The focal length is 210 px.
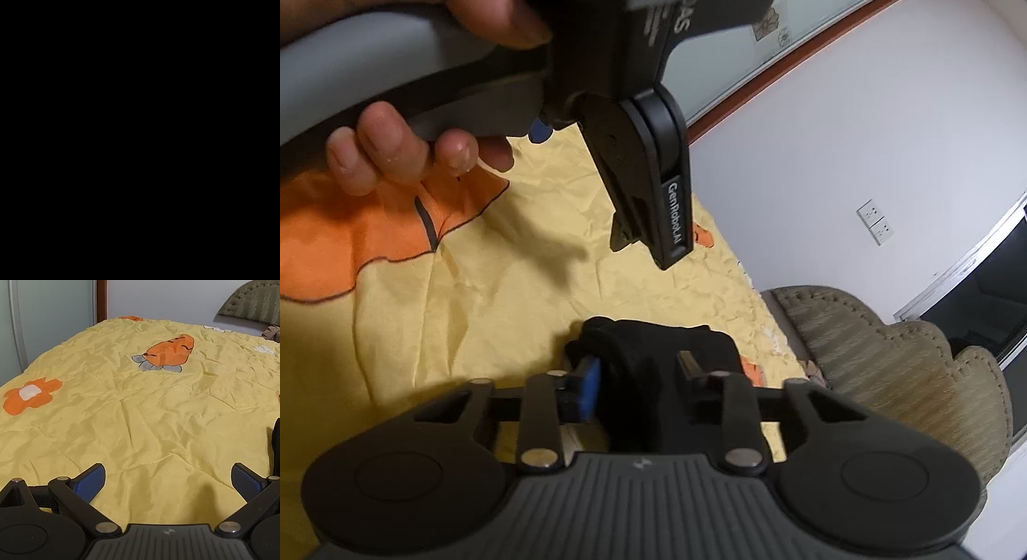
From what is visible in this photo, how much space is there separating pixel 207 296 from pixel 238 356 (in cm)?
87.2

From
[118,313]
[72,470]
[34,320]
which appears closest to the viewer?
[72,470]

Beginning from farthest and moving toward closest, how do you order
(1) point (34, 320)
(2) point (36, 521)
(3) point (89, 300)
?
(3) point (89, 300) > (1) point (34, 320) > (2) point (36, 521)

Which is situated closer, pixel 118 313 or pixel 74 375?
pixel 74 375

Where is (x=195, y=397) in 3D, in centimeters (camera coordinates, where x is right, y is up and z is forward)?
(7.6, 3.1, 28.0)

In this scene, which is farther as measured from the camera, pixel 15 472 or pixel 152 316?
pixel 152 316

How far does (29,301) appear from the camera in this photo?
0.618 metres

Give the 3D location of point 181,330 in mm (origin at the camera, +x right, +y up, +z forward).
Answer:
(113, 257, 555)

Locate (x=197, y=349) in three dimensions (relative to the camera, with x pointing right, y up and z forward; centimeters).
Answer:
(12.3, 15.6, 43.1)

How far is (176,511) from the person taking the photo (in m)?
0.154

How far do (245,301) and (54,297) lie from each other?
3.345ft

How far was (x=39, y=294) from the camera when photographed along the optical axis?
65.9 centimetres

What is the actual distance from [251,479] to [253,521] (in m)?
0.050

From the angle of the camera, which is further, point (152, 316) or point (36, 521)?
point (152, 316)

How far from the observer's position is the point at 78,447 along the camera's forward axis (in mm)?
207

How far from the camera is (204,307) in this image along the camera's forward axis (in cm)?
108.2

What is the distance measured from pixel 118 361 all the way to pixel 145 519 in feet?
0.928

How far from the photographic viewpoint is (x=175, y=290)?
106.6 centimetres

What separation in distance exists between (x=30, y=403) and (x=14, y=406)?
2.5 cm

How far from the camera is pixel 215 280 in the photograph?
96.2 cm

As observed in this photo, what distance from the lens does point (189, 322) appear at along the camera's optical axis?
1172 millimetres

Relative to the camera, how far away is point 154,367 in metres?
0.351

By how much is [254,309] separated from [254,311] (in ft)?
0.058
